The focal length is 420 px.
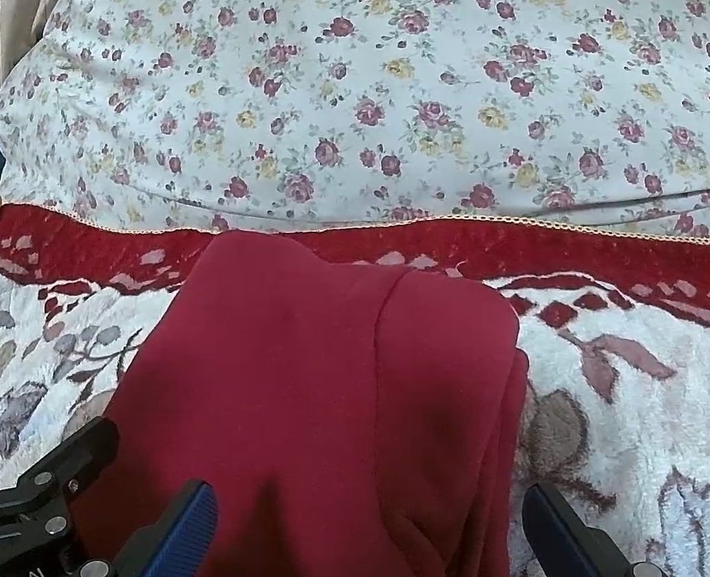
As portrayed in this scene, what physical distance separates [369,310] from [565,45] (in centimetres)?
37.6

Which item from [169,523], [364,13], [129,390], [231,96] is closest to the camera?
[169,523]

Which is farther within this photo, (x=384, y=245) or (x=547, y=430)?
(x=384, y=245)

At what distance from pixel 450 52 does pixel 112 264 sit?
457mm

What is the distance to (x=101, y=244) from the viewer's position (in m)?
0.494

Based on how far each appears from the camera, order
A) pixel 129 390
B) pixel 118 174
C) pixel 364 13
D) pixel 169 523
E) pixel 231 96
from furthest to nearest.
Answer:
pixel 118 174
pixel 231 96
pixel 364 13
pixel 129 390
pixel 169 523

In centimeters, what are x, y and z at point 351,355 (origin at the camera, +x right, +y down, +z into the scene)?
(-0.1, 2.7, 16.9)

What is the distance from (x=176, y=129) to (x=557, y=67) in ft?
1.421

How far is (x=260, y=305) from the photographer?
20.5 cm

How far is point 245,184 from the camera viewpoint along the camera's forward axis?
0.452 metres

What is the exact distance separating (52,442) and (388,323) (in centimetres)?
25.7

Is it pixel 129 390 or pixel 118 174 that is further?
pixel 118 174

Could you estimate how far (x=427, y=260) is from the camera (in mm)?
359

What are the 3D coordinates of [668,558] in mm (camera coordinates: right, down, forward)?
(141, 111, 117)

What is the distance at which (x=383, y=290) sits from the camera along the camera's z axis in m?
0.194

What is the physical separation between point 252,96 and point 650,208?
434mm

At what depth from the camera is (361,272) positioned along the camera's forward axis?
0.211m

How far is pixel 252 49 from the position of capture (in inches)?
16.77

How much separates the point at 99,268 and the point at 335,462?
1.550 feet

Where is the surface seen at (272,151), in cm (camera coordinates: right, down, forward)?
(-8.8, -15.0, 43.2)

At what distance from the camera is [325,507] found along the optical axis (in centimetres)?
11.8

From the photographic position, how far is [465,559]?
0.332 feet

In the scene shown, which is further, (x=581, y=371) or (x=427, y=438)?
(x=581, y=371)
